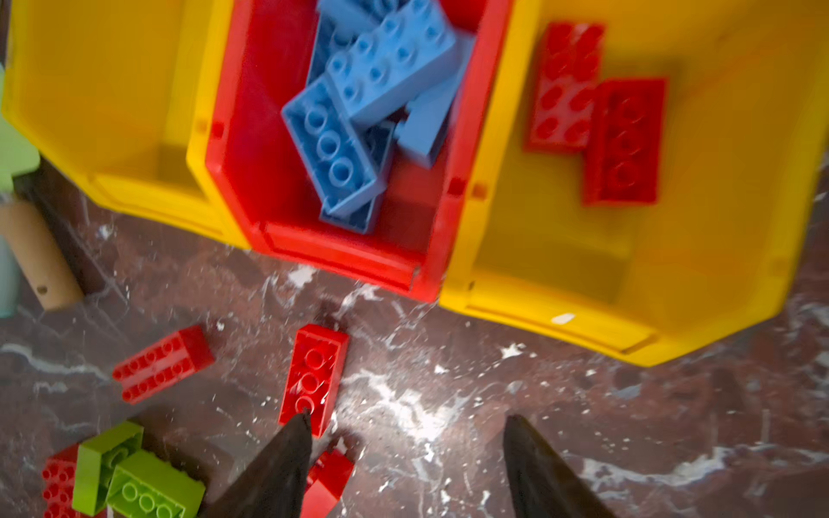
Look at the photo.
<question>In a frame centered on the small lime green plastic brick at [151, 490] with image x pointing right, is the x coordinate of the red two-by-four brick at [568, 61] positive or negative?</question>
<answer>positive</answer>
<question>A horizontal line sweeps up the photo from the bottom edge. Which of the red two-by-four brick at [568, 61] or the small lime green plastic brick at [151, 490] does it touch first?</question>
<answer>the small lime green plastic brick</answer>
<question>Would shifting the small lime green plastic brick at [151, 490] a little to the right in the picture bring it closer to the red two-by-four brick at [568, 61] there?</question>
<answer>yes</answer>
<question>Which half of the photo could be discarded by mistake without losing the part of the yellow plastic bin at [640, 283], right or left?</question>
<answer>left</answer>
